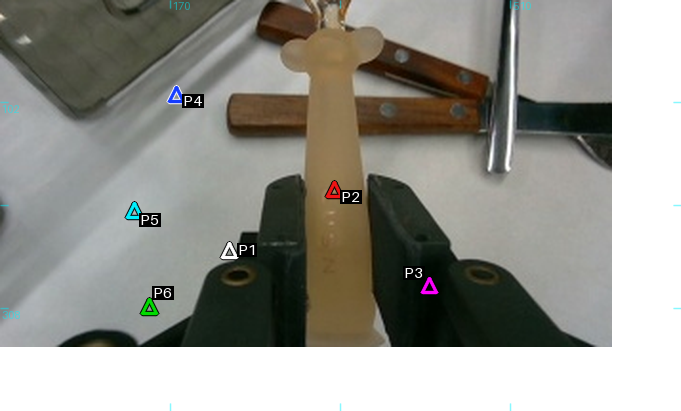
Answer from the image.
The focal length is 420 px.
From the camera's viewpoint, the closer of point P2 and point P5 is point P2.
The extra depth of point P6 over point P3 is 73 mm.
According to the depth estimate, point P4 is 169 mm from the camera.
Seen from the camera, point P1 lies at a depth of 149 mm.
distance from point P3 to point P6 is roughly 108 mm
